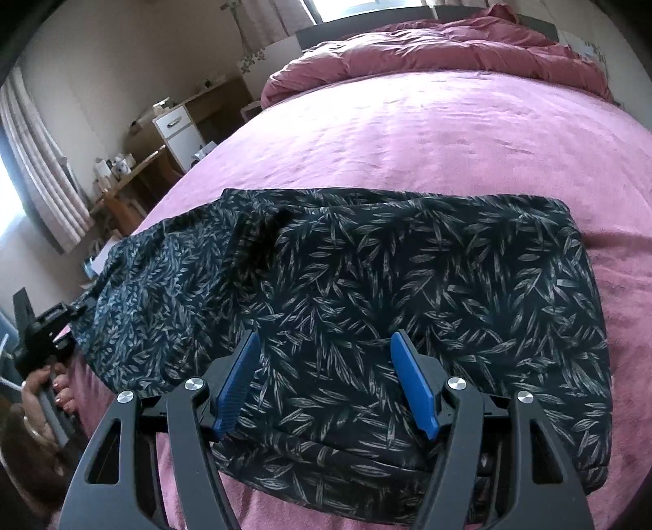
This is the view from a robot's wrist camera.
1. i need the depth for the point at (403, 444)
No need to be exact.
88 mm
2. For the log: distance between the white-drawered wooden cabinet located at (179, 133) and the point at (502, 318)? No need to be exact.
1720 mm
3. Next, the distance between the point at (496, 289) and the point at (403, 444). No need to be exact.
84 mm
